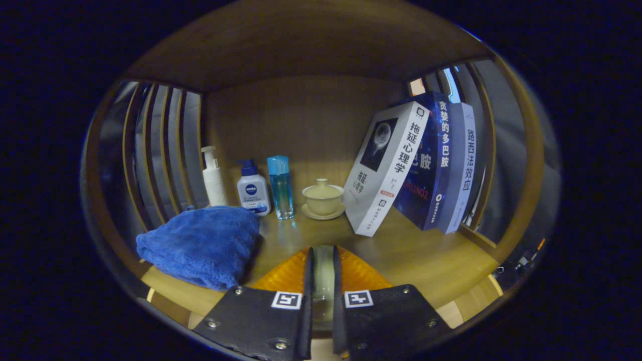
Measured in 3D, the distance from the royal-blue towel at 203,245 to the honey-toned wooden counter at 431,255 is 30.4 cm.
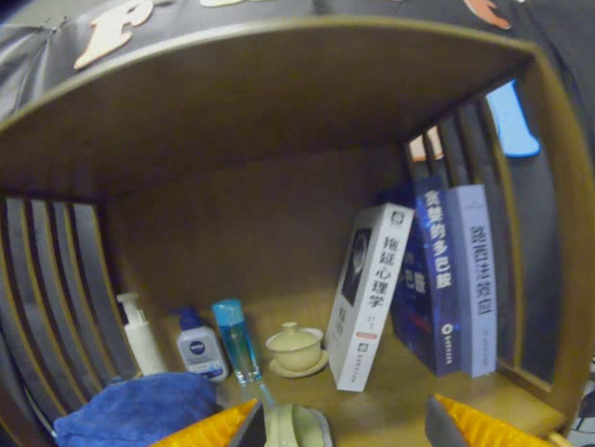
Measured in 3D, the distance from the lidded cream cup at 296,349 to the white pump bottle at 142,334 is 24.6 cm.
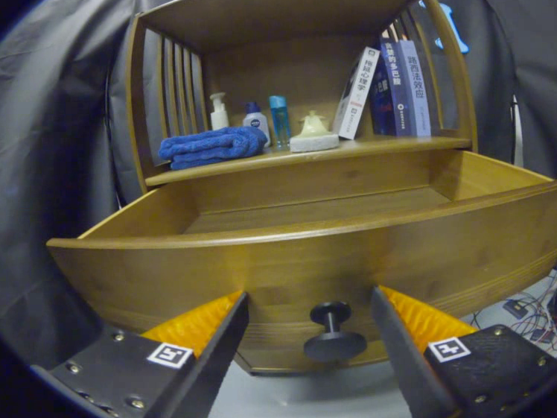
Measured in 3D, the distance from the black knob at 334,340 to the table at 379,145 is 30.9 cm.
